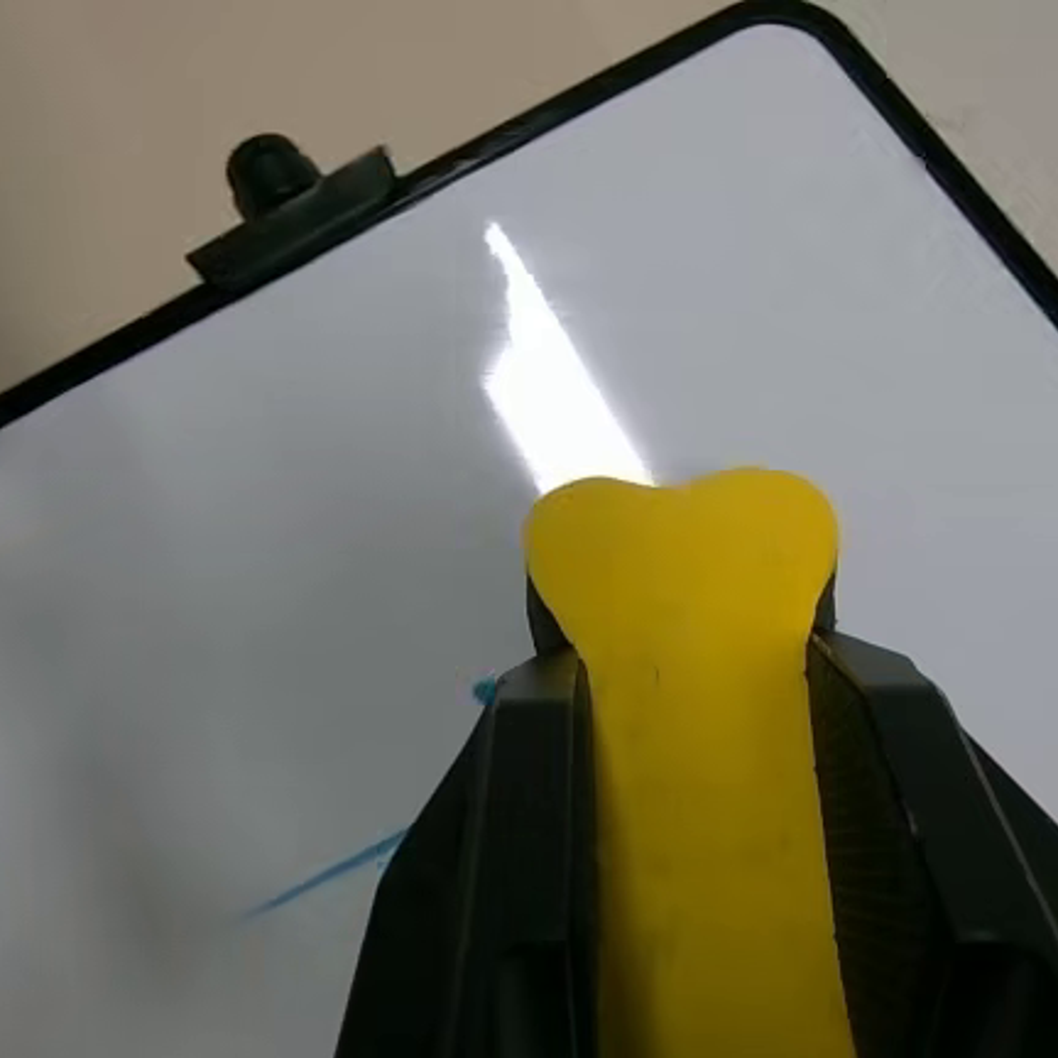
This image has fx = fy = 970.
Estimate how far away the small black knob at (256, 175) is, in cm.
14.9
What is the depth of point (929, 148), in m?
0.14
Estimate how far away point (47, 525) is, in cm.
13.3
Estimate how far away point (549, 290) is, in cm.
13.9
